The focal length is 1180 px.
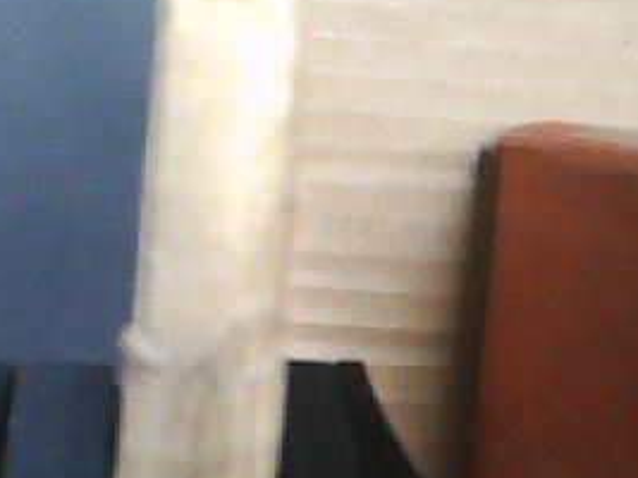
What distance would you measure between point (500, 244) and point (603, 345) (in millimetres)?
71

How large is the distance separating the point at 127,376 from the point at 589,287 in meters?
0.12

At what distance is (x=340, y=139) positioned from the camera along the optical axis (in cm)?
26.0

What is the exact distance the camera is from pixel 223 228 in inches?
3.32

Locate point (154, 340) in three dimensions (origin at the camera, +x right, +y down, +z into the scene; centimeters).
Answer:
(-1.2, 0.7, 8.5)

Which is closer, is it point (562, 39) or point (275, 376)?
point (275, 376)

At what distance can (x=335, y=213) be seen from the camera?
0.857 ft

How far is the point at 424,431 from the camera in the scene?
26.4cm

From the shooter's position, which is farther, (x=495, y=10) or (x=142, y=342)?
(x=495, y=10)

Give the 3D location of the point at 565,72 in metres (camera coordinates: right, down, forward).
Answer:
(0.052, -0.036, 0.263)

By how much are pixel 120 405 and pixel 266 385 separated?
0.01 m

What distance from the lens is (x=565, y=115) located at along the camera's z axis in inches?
10.38

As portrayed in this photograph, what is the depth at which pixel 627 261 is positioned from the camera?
0.17 meters

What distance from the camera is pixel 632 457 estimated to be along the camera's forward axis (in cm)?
17.4

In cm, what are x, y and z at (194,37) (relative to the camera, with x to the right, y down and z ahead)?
(-0.9, -1.4, 8.2)

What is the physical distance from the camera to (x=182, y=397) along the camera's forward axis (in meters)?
0.08

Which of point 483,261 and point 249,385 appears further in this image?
point 483,261

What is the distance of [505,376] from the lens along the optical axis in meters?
0.25

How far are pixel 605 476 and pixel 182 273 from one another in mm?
115

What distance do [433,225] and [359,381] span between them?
0.16m
